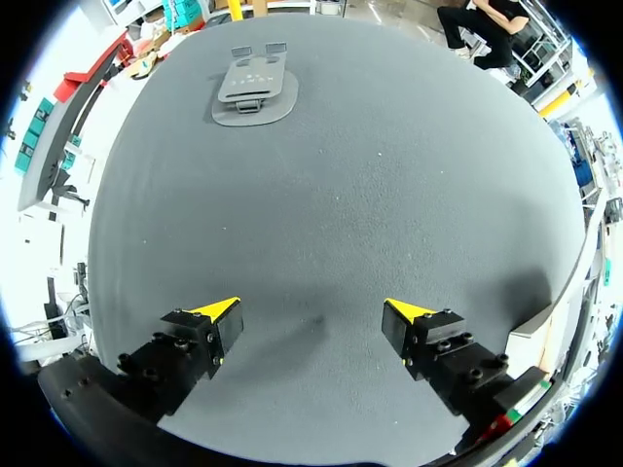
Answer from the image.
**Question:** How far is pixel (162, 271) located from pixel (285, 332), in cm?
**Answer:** 11.2cm

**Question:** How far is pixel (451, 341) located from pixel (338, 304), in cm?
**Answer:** 8.7cm

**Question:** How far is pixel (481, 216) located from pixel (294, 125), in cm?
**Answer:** 19.7cm

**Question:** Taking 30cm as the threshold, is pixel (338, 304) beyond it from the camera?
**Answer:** no

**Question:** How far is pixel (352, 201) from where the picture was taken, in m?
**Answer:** 0.149m

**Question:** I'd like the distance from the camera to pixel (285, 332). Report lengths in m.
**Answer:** 0.133m

